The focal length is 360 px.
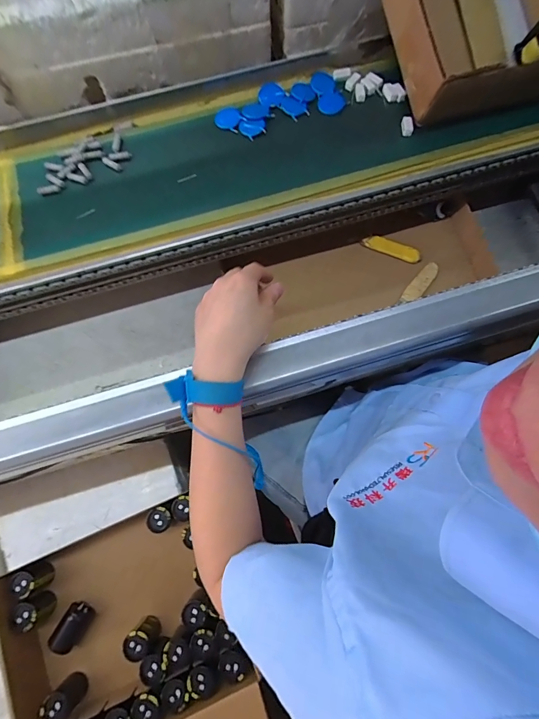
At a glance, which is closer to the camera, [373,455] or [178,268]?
[373,455]

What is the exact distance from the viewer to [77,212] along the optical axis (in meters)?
0.439

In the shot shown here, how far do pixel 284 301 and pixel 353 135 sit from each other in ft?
0.751

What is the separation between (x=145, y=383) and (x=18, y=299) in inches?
7.92

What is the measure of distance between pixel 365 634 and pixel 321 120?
537 mm

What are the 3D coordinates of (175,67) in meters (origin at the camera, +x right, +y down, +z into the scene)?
(-0.140, -0.434, 0.535)

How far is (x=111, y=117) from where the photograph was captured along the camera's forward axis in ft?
1.551

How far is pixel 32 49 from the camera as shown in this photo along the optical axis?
0.469 m

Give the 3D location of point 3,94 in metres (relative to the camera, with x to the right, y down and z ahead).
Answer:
(-0.377, -0.376, 0.510)

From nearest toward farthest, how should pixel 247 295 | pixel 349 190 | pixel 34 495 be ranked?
1. pixel 247 295
2. pixel 349 190
3. pixel 34 495

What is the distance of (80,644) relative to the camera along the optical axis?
520 mm

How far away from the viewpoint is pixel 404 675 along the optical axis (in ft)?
0.480

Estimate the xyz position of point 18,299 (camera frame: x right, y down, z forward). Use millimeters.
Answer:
(-298, -71, 429)

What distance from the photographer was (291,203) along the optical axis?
16.67 inches

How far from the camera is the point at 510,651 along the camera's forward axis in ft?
0.484

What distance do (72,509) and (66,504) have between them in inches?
0.49

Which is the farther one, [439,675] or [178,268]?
[178,268]

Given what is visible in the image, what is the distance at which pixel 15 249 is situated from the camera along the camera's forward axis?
1.360ft

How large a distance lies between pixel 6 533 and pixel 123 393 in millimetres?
403

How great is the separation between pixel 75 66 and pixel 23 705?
0.845 m

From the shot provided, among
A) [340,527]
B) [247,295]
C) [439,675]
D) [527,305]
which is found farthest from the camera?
[527,305]

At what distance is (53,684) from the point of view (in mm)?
498

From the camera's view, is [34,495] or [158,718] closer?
[158,718]
